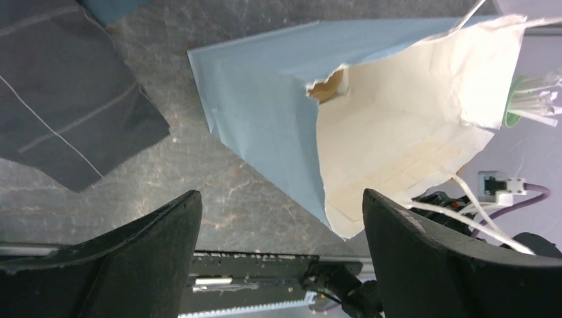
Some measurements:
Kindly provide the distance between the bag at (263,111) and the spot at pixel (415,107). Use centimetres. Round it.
21 cm
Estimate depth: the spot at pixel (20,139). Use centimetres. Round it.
27 cm
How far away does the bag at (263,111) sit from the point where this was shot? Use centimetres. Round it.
23 cm
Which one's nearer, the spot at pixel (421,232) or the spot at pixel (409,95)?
The spot at pixel (421,232)
